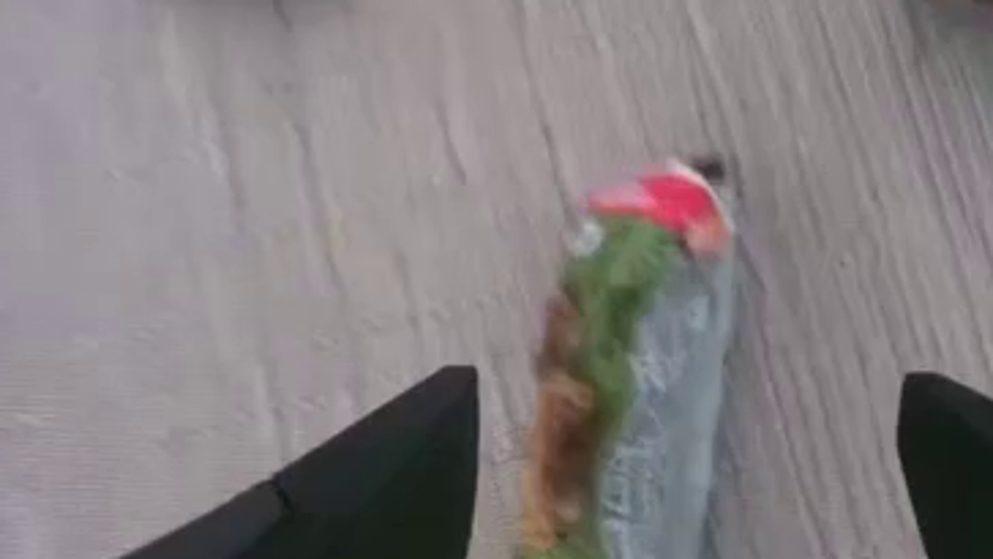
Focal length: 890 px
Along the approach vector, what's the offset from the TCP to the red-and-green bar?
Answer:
Approx. 34 millimetres.
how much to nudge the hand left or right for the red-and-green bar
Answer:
Just about 10 millimetres to the left.
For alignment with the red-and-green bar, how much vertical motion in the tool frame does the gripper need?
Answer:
23 millimetres down relative to the gripper axis.
